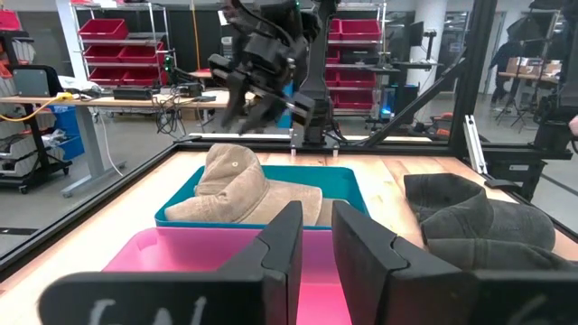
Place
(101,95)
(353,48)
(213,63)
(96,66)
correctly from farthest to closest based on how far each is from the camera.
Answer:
(353,48) > (96,66) > (101,95) > (213,63)

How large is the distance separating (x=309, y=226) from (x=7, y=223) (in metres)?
2.964

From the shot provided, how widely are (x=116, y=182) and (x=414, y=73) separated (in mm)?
4767

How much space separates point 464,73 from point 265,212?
0.625m

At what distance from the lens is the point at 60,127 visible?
313.9 centimetres

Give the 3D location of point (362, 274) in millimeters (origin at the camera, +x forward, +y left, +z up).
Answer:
(74, -18, -28)

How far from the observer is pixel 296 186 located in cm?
41.3

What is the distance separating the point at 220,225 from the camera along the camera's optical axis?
0.337 metres

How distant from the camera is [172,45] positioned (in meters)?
4.618

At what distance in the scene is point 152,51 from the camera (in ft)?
12.369

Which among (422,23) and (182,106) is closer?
(182,106)

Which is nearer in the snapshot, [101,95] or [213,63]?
[213,63]

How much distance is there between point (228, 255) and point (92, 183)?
3.184 meters

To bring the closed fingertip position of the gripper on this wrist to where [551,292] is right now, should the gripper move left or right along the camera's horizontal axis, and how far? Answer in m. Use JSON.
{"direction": "right", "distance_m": 0.021}

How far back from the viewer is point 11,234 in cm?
212.5

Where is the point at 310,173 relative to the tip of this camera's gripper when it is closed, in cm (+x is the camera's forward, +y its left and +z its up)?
(39.8, -2.2, 0.4)

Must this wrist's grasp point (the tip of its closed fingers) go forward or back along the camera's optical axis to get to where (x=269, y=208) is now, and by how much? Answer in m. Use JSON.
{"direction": "forward", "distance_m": 0.268}

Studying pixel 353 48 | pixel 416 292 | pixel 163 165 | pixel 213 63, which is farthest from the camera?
pixel 353 48

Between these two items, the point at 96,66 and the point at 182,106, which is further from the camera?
the point at 96,66

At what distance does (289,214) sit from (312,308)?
0.826ft

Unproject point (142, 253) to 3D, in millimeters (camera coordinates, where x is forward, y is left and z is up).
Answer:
(311, 160, -94)

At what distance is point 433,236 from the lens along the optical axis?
0.372 m

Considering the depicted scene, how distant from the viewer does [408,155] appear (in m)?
0.762

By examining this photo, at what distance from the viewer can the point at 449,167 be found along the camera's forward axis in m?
0.690

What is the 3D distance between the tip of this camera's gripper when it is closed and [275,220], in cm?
2.7

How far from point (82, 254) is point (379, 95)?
15.903ft

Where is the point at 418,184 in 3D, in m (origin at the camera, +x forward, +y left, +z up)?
(0.497, -0.217, -0.033)
